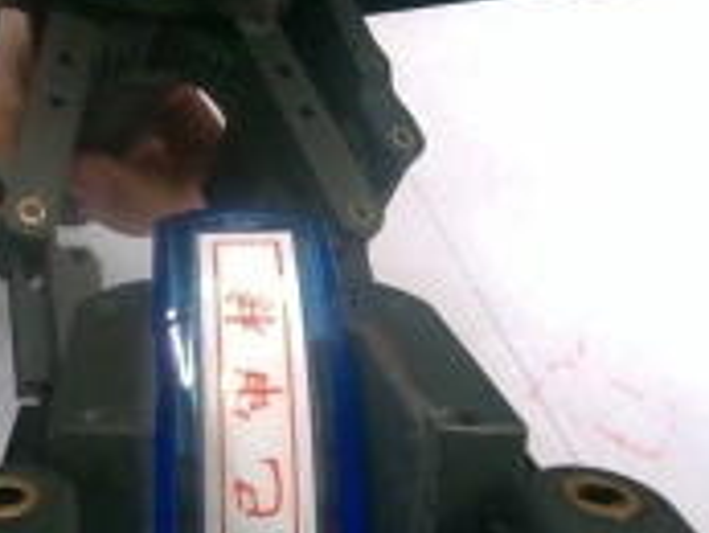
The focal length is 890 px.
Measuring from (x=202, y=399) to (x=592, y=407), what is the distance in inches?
9.94

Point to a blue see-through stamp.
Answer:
(256, 448)

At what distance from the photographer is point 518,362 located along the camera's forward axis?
0.333m

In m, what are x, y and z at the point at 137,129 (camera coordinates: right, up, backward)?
(-0.052, 0.033, -0.211)

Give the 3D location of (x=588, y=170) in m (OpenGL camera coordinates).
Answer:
(0.099, 0.041, -0.421)

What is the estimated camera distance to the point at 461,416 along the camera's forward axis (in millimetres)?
80

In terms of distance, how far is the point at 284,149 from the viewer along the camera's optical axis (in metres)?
0.181

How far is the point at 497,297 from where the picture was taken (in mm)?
357

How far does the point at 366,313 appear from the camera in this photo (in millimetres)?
98

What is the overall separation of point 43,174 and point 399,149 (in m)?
0.073

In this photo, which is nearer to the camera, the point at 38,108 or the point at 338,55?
the point at 38,108

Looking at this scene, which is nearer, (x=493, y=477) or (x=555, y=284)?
(x=493, y=477)

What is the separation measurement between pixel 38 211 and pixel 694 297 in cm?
27.8

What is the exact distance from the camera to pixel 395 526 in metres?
0.083

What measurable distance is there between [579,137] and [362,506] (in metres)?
0.374

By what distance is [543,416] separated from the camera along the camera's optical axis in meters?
0.315

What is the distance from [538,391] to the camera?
323 mm

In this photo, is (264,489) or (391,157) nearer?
(264,489)
